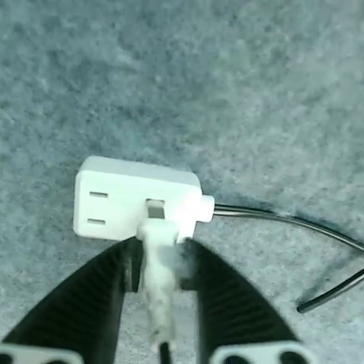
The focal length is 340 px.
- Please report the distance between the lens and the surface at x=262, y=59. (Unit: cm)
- 10cm
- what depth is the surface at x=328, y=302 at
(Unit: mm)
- 154mm
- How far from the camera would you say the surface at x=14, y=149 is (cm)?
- 11cm
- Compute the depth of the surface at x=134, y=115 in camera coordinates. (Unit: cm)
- 10cm
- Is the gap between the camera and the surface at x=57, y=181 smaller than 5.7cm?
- nope
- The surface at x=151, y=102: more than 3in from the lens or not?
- yep
